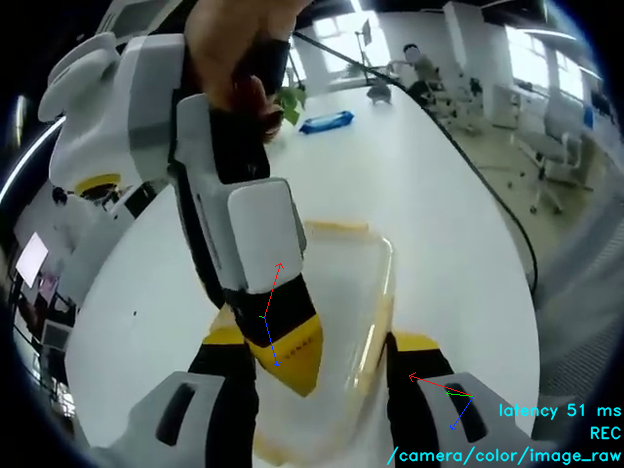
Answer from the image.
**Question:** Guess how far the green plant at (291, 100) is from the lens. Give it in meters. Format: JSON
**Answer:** {"value_m": 0.554}

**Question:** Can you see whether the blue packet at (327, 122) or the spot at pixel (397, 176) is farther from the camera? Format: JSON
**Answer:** {"value": "blue packet at (327, 122)"}

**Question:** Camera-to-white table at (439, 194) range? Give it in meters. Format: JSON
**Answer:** {"value_m": 0.265}

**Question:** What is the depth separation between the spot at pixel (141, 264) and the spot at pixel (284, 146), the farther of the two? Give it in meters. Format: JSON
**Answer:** {"value_m": 0.214}

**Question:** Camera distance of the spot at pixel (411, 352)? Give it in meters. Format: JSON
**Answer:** {"value_m": 0.076}

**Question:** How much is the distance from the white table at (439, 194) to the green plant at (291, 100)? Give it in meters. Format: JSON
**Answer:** {"value_m": 0.535}

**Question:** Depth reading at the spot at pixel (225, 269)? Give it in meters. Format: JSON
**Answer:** {"value_m": 0.064}

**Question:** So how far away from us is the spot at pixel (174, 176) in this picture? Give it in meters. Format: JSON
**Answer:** {"value_m": 0.094}

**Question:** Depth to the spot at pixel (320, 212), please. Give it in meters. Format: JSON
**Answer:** {"value_m": 0.310}

